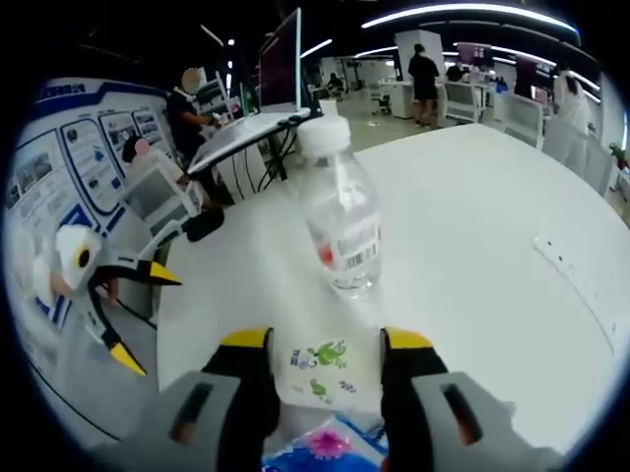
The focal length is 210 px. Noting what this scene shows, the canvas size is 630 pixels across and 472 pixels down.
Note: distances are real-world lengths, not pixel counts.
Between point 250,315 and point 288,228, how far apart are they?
154mm

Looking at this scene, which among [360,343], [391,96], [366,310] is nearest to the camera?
[360,343]

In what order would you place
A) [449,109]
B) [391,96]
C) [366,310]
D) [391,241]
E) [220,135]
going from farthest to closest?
[391,96] → [449,109] → [220,135] → [391,241] → [366,310]

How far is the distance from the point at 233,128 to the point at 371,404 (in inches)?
26.04

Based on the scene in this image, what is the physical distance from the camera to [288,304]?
231mm

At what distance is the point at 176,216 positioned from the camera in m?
1.255

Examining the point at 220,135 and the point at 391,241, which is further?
the point at 220,135

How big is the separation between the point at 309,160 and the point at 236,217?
325mm

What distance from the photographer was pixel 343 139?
11.2 cm

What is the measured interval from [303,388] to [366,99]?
555.5 cm

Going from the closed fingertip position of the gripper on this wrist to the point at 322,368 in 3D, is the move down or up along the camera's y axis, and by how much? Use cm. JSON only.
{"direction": "down", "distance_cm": 3.1}

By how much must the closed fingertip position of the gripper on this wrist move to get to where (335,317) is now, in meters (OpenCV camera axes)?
(0.001, 0.027, 0.080)

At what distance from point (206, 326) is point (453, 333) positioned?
292 mm

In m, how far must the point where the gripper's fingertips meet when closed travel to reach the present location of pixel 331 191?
0.086

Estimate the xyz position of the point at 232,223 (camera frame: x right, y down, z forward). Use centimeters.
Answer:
(-18.3, -3.1, 38.9)

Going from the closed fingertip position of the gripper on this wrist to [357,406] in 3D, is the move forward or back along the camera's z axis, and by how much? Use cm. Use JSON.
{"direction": "back", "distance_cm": 2.2}

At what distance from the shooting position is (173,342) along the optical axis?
0.211 metres

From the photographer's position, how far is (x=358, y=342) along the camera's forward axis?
0.181m

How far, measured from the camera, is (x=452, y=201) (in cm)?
29.5

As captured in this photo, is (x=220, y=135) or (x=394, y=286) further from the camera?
(x=220, y=135)

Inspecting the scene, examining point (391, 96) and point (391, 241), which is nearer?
point (391, 241)

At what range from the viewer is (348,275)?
0.578 feet

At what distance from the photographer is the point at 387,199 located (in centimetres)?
33.4

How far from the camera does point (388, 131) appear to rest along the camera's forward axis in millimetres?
2909

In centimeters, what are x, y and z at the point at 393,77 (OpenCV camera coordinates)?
(168.6, -393.1, 367.0)

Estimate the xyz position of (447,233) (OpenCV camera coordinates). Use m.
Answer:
(0.171, -0.008, 0.251)

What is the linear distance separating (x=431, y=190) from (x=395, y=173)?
9.2 cm
